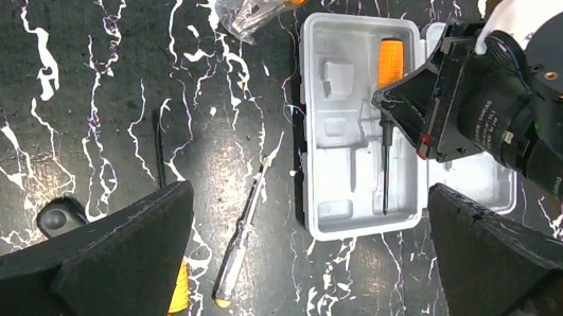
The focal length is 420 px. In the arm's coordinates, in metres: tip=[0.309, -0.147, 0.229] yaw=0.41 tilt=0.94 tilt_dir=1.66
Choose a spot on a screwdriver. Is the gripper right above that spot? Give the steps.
Screwdriver: pixel (390, 65)
Where the gripper would land: (207, 161)
Error right in the picture ≈ 0.161 m
Error up in the picture ≈ 0.090 m
Picture right, in the arm's axes = (cos(yaw), sin(yaw)) = (cos(0.41), sin(0.41)) = (0.917, 0.399)
Picture up, in the arm's axes = (-sin(yaw), cos(yaw)) = (-0.399, 0.917)
Move = error right · picture right + error up · picture up = 0.161 · (0.917, 0.399) + 0.090 · (-0.399, 0.917) = (0.112, 0.147) m
Goal = tip + move = (0.309, -0.147) + (0.112, 0.147) = (0.421, 0.000) m
Distance to move = √(0.112² + 0.147²) = 0.185 m
Lined up (within 0.02 m)? 0.185 ≥ 0.02, so no
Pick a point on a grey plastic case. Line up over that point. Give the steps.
Grey plastic case: pixel (338, 44)
Where the gripper would land: (207, 161)
Error right in the picture ≈ 0.116 m
Error up in the picture ≈ 0.110 m
Picture right, in the arm's axes = (cos(yaw), sin(yaw)) = (cos(0.41), sin(0.41)) = (0.917, 0.399)
Picture up, in the arm's axes = (-sin(yaw), cos(yaw)) = (-0.399, 0.917)
Move = error right · picture right + error up · picture up = 0.116 · (0.917, 0.399) + 0.110 · (-0.399, 0.917) = (0.062, 0.147) m
Goal = tip + move = (0.309, -0.147) + (0.062, 0.147) = (0.371, 0.000) m
Distance to move = √(0.062² + 0.147²) = 0.160 m
Lined up already (within 0.02 m)? 0.160 ≥ 0.02, so no
